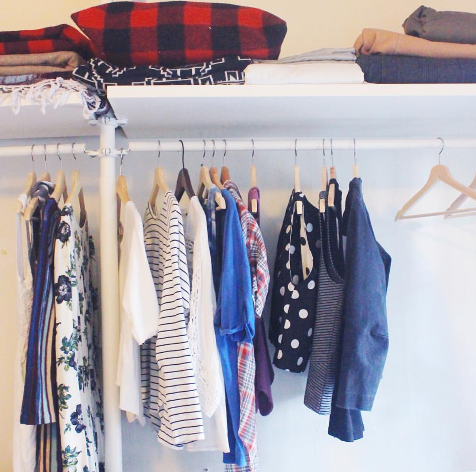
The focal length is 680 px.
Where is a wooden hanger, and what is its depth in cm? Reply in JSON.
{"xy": [77, 191], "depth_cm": 180.6}
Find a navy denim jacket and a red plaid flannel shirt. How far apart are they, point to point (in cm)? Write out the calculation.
Navy denim jacket: pixel (362, 307), depth: about 170.5 cm
Red plaid flannel shirt: pixel (247, 349), depth: about 172.1 cm
Difference in the image plane: about 30.7 cm
Depth difference = 172.1 - 170.5 = 1.6 cm
Distance = sqrt(difference in the image plane^2 + depth difference^2) = sqrt(30.7^2 + 1.6^2) = 30.7 cm
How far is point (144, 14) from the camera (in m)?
1.675
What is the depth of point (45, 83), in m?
1.671
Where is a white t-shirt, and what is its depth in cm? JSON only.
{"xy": [203, 333], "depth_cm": 166.6}
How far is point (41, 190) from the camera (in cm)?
175.0
